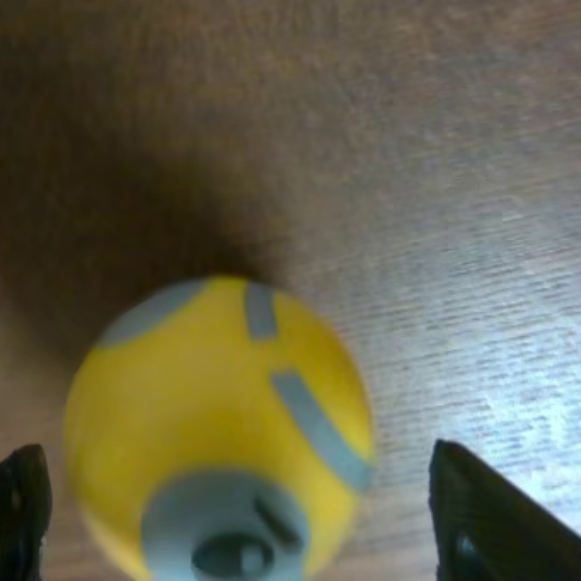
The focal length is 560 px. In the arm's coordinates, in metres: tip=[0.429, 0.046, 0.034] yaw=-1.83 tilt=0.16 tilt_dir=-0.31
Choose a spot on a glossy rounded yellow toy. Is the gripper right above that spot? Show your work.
Glossy rounded yellow toy: pixel (220, 442)
Going straight down, the gripper lands at: (223, 475)
Gap right in the image: about -0.001 m
Gap up in the image: about 0.014 m
Image right, in the arm's axes = (cos(yaw), sin(yaw)) = (cos(-1.83), sin(-1.83)) = (-0.256, -0.967)
Image up, in the arm's axes = (-sin(yaw), cos(yaw)) = (0.967, -0.256)
Move = gap right * image right + gap up * image up = -0.001 * (-0.256, -0.967) + 0.014 * (0.967, -0.256) = (0.014, -0.003) m
New position = tip + move = (0.429, 0.046) + (0.014, -0.003) = (0.443, 0.043) m
Length of the move = sqrt(0.014^2 + (-0.003)^2) = 0.014 m
Lined up (within 0.02 m)? 0.014 < 0.02, so yes
